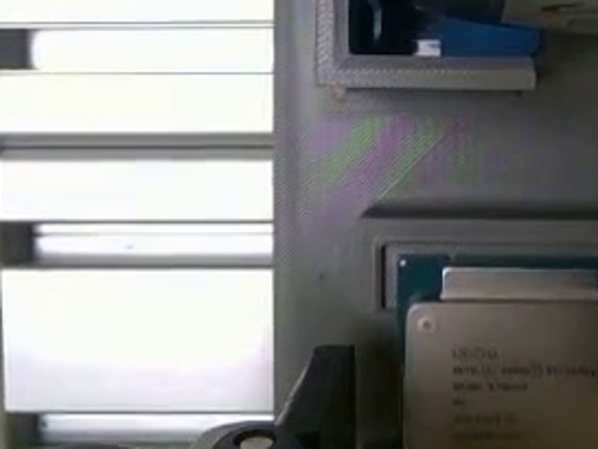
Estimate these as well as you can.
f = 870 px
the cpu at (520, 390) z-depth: 15.4 centimeters
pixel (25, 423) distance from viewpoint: 19.8 centimeters
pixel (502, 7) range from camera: 11.6 centimeters
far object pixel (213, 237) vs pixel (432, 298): pixel (213, 237)
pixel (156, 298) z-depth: 18.8 centimeters
